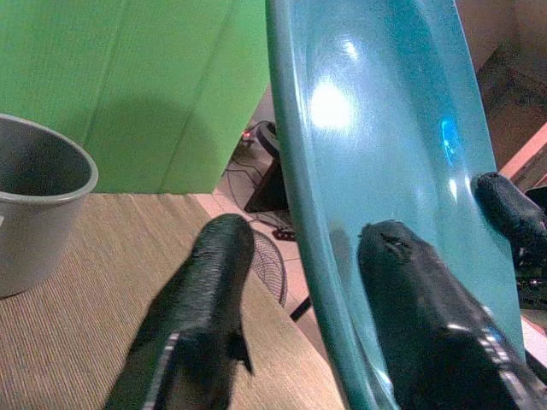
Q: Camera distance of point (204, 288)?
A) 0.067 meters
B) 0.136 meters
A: A)
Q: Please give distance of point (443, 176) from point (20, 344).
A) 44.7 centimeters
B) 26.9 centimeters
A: B)
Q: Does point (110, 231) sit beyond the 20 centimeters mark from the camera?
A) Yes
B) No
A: A)
